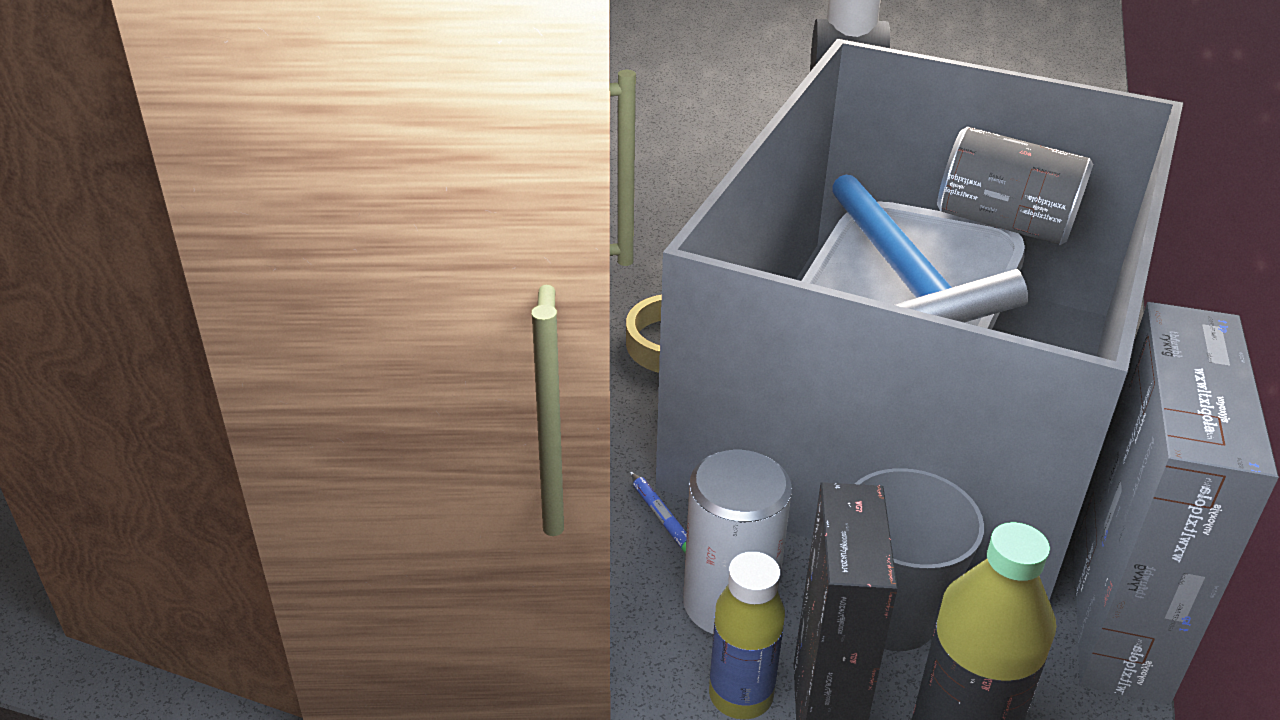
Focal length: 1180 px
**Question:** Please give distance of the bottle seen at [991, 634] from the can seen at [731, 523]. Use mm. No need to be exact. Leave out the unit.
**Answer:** 173

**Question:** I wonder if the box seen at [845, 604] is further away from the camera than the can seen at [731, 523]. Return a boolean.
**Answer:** false

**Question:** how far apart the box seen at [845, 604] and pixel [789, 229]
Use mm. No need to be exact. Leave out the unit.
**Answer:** 506

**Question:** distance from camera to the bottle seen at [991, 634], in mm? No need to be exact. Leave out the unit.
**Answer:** 642

